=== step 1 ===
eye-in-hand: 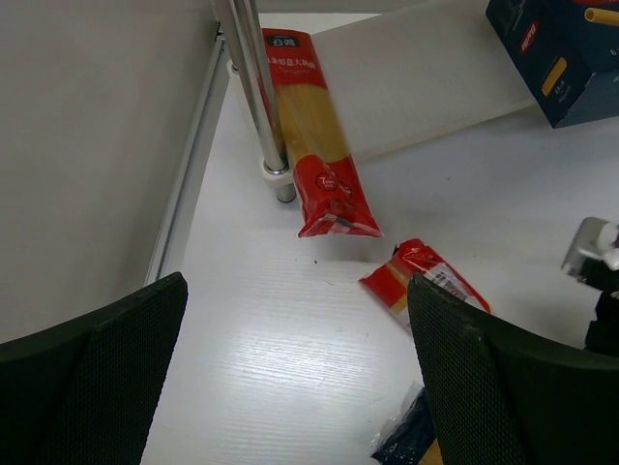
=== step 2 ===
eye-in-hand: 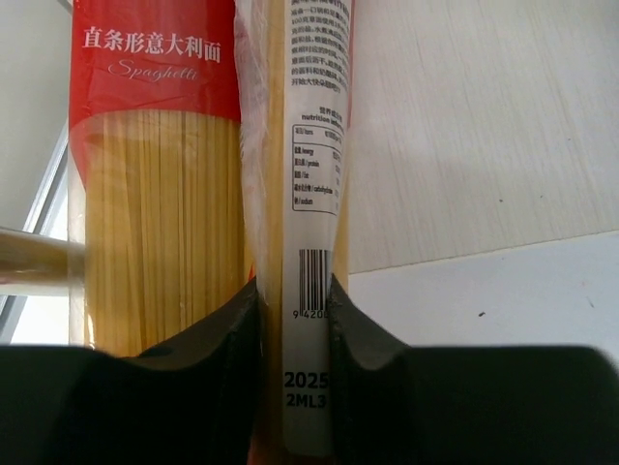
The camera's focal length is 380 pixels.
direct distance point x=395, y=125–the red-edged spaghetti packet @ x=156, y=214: 121 mm
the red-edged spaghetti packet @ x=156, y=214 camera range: 161 mm
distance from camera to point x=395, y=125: 190 mm
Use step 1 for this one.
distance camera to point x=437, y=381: 110 mm
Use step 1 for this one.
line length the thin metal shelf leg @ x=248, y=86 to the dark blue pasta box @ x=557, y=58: 314 mm
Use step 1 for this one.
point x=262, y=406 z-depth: 373 mm
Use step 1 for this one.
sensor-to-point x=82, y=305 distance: 382 mm
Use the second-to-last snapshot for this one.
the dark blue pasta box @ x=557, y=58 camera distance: 378 mm
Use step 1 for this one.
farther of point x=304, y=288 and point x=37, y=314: point x=304, y=288
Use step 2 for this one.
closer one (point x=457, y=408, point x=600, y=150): point x=457, y=408
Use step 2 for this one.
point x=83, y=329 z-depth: 146 mm
